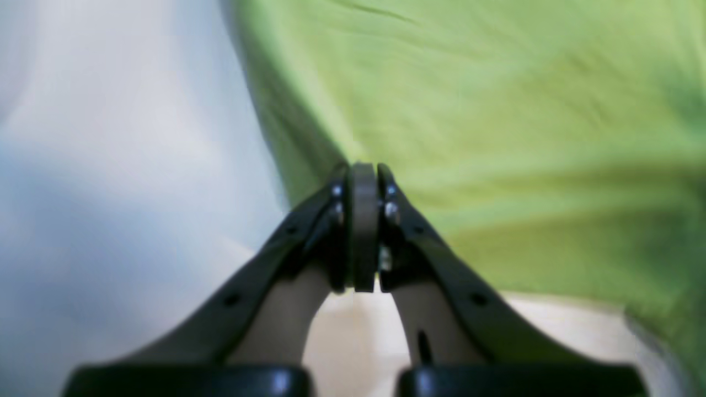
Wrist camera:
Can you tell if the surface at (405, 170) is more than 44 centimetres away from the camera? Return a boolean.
false
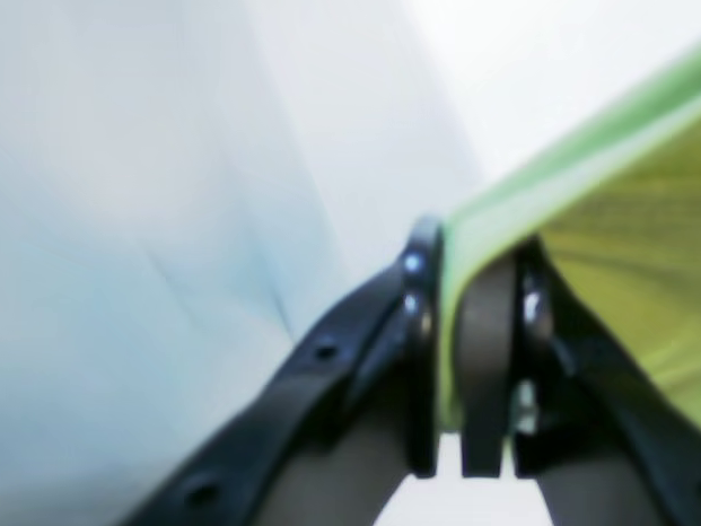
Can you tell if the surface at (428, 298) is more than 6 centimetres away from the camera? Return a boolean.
true
